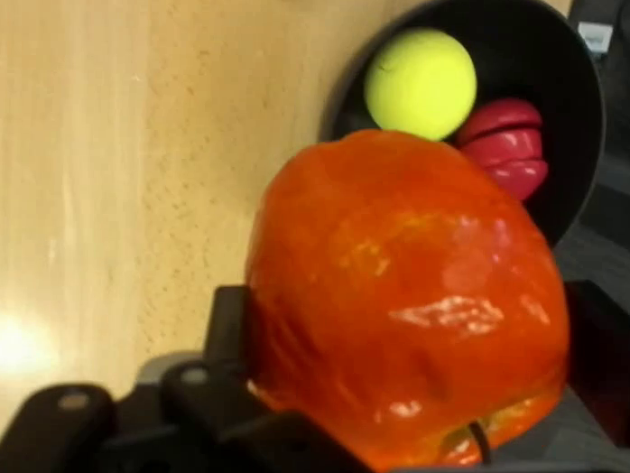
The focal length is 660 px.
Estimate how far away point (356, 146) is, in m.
0.158
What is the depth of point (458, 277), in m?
0.134
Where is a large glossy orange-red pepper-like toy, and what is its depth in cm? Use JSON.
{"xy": [410, 266], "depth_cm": 13.4}
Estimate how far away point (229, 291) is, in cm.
15.7
